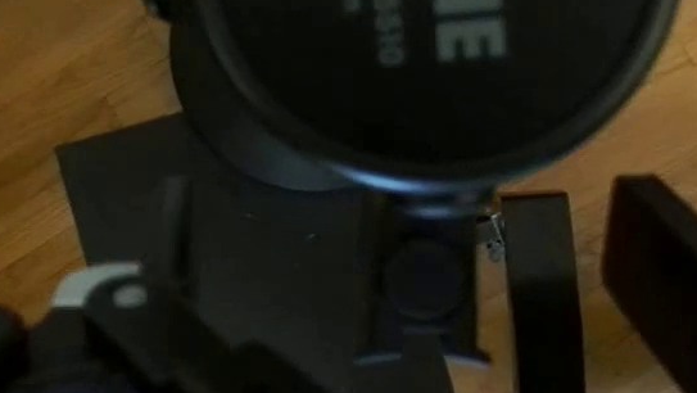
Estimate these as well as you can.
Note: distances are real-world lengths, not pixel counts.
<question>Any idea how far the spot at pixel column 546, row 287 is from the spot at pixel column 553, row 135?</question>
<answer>about 969 millimeters</answer>
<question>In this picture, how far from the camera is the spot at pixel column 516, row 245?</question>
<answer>about 1057 millimeters</answer>
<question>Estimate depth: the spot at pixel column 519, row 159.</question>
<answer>about 118 millimeters</answer>
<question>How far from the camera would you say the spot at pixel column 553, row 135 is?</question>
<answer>about 118 millimeters</answer>
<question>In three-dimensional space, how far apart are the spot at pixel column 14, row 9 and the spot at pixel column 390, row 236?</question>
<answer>about 1084 millimeters</answer>
